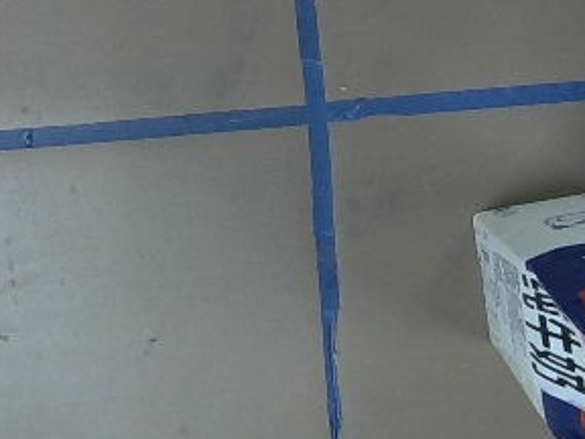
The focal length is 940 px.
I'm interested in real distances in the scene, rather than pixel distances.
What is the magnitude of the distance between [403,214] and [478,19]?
0.337ft

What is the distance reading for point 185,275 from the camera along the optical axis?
1.582 ft

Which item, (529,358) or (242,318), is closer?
(529,358)

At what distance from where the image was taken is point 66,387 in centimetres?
49.5

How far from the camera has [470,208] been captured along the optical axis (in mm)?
475

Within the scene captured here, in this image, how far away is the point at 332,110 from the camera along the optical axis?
46.5cm

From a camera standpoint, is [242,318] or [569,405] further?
[242,318]

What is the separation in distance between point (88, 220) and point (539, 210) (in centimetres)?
22.2

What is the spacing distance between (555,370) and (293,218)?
0.543 feet

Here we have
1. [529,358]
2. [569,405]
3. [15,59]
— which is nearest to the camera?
[569,405]

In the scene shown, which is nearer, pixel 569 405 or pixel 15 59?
pixel 569 405

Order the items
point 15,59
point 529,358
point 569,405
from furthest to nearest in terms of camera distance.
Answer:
point 15,59 → point 529,358 → point 569,405

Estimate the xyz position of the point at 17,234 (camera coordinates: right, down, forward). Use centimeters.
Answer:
(-13.7, 0.8, 47.9)

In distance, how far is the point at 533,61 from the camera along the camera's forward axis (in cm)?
45.9

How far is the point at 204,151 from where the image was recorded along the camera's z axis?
0.469 meters

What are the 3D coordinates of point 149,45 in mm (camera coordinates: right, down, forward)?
(-69, -84, 459)

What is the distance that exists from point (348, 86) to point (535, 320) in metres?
0.155

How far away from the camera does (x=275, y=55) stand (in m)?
0.460

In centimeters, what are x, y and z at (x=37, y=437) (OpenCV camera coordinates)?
(-13.3, 11.4, 50.0)

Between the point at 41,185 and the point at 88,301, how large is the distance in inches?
2.48

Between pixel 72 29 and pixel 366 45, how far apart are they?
0.142 meters

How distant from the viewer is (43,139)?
0.469 meters

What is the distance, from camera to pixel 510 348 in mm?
430
